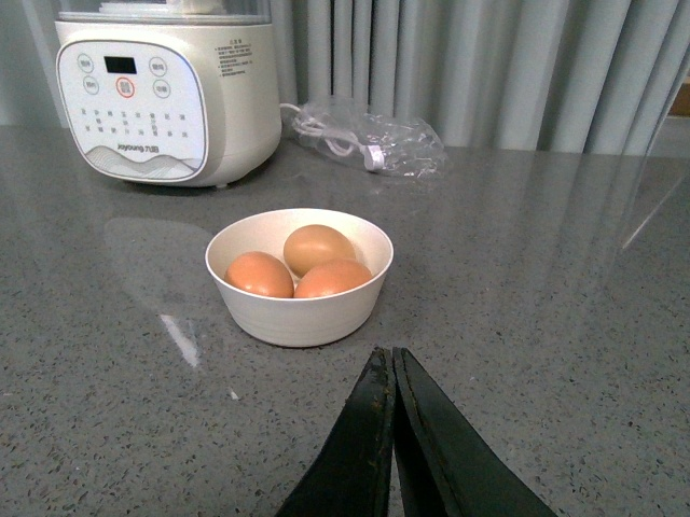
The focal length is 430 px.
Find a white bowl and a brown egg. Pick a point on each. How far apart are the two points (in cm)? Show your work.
White bowl: at (286, 322), depth ≈ 24.0 cm
Brown egg: at (257, 274), depth ≈ 25.9 cm
Difference in the image plane ≈ 3.3 cm
Depth difference = 25.9 - 24.0 = 1.9 cm
Total distance = sqrt(difference in the image plane^2 + depth difference^2) = sqrt(3.3^2 + 1.9^2) = 3.8 cm
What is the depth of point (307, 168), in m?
0.56
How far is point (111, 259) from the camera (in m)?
0.35
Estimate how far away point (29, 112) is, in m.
0.71
